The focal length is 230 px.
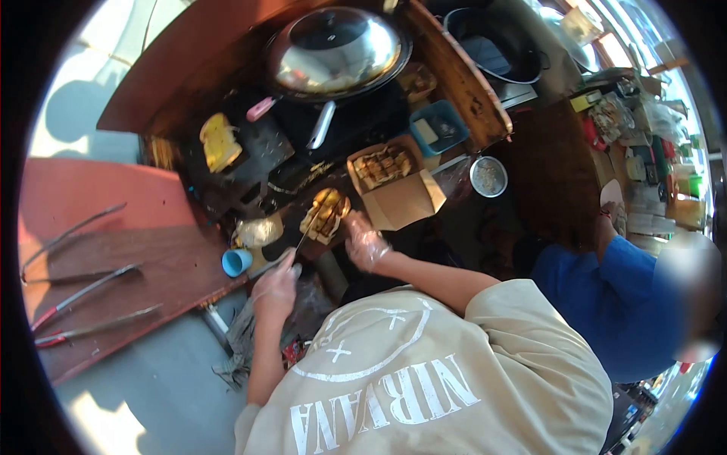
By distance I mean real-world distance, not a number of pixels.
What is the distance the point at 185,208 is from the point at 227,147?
23.7 centimetres

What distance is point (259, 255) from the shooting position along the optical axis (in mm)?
669

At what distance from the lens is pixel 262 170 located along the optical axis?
1.608 ft

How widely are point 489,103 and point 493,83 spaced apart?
13.23 inches

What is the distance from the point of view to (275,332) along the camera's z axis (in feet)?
1.265

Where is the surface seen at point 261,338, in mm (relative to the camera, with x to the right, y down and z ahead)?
(-213, 193, 370)

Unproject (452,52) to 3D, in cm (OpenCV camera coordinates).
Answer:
(16.6, -39.4, 37.0)

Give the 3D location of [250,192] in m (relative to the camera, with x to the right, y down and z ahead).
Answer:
(-0.294, -0.100, 0.488)

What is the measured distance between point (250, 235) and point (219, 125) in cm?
31.6

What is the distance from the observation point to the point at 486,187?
1.902 ft

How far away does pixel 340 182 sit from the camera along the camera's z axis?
0.630 metres

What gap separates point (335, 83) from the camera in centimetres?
40.0

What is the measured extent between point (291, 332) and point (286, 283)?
362mm

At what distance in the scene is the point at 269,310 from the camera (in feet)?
1.267

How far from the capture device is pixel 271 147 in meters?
0.483

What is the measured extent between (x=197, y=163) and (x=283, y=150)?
293 millimetres

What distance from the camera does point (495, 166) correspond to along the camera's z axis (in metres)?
0.574
